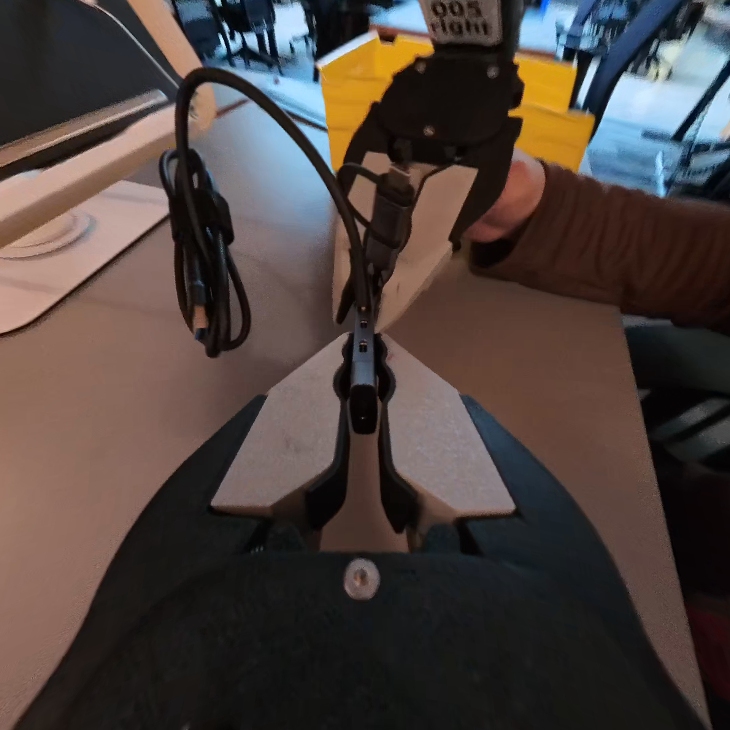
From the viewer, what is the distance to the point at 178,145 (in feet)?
0.47

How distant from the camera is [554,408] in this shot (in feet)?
0.72

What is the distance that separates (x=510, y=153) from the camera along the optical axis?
15.9cm

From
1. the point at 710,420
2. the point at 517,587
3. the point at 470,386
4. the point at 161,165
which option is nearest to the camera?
the point at 517,587

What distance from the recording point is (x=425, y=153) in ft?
0.58

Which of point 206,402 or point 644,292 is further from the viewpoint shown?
point 644,292

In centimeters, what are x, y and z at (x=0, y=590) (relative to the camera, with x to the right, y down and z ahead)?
(-16.8, 10.4, 14.1)

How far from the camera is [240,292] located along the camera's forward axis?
21.2 centimetres

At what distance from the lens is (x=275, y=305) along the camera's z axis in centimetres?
26.0

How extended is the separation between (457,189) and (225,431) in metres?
0.16

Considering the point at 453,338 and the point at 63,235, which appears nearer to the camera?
the point at 453,338

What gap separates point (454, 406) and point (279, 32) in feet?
19.49

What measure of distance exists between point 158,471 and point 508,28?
0.972 feet

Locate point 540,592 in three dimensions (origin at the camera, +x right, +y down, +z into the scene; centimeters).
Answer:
(2.8, 3.6, 4.8)

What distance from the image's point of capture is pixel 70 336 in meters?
0.23

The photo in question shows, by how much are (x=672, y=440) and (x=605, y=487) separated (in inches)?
15.20

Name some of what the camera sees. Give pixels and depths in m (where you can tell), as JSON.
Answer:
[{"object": "yellow box", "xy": [355, 91], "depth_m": 0.324}, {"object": "beige table", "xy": [118, 414], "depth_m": 0.194}, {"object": "slim dark hub", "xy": [362, 379], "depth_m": 0.103}, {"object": "black cable", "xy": [276, 114]}, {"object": "white monitor stand", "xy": [59, 253], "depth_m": 0.273}]

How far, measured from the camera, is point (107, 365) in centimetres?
21.5
